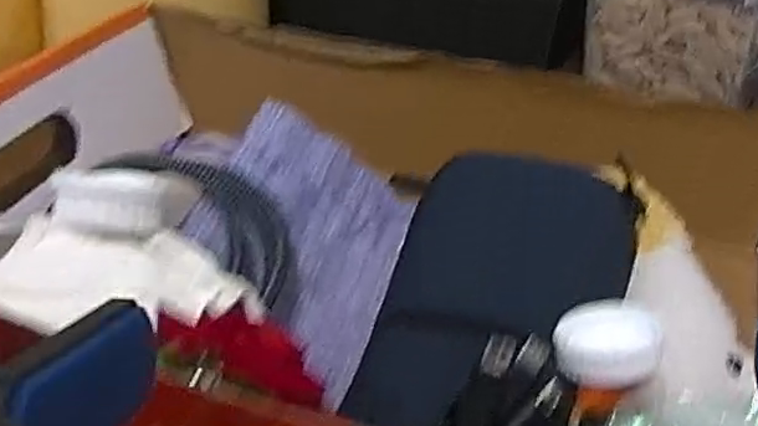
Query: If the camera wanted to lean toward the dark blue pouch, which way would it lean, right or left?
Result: right
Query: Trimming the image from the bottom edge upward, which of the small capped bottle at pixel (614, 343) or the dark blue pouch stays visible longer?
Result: the dark blue pouch
